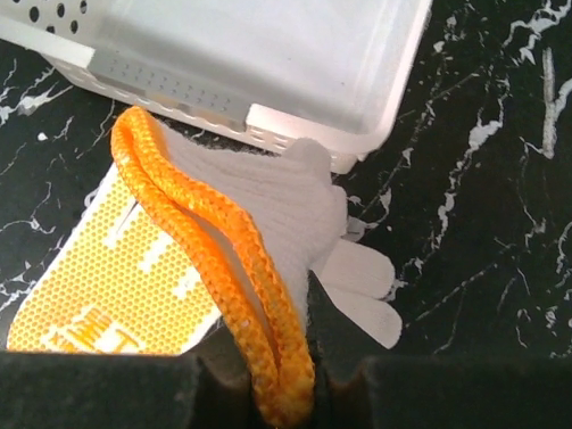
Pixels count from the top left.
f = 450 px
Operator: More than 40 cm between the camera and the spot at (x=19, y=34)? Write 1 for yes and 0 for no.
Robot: 0
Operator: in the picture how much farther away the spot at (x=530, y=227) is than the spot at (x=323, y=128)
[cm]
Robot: 7.3
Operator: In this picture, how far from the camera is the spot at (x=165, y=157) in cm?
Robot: 9.4
